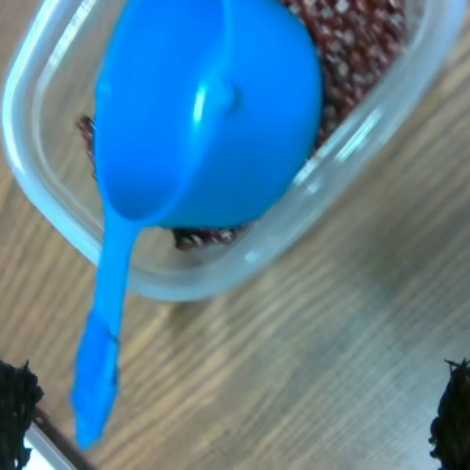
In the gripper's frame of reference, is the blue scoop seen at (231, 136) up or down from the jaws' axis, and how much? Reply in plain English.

Shift 46 millimetres up to line up.

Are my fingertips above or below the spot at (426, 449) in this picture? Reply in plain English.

The fingertips appear above the spot at (426, 449) in the picture.

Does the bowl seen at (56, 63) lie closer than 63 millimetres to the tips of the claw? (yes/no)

No

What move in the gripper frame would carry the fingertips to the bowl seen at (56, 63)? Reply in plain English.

The gripper should go 69 millimetres left, 64 millimetres up and 95 millimetres forward.

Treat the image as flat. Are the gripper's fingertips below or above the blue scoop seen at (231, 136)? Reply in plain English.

The gripper's fingertips appear below the blue scoop seen at (231, 136) in the image.

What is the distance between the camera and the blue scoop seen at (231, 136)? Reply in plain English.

Close to 122 millimetres.

